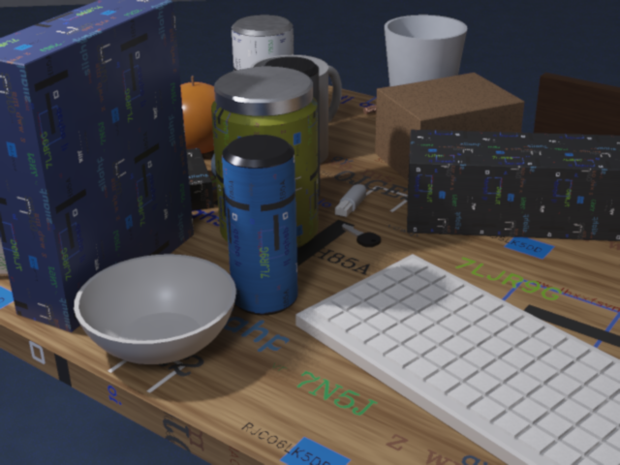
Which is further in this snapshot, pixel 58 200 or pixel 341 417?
pixel 58 200

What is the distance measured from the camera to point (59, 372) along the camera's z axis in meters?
0.679

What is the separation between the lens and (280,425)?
596 millimetres

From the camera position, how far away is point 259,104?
2.347ft

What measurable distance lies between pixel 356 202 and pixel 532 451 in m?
0.351

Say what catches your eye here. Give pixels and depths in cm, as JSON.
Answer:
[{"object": "box", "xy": [89, 150], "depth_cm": 66.0}, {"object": "can", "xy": [262, 222], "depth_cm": 66.1}]

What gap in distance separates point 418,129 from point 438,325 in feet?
0.841

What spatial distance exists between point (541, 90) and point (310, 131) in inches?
69.36

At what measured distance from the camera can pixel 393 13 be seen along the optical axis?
3970 mm

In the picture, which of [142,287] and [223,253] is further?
[223,253]

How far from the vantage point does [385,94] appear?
914 mm

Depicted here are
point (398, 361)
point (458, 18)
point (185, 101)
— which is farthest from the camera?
point (458, 18)

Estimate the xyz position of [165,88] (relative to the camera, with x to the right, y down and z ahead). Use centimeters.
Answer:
(-11.7, -11.6, 72.8)

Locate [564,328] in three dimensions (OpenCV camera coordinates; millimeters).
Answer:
(193, 73, 686)

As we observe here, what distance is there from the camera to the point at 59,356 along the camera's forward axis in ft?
2.194

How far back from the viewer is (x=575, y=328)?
686 mm

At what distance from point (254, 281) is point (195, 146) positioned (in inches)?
11.60

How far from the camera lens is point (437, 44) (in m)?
0.947
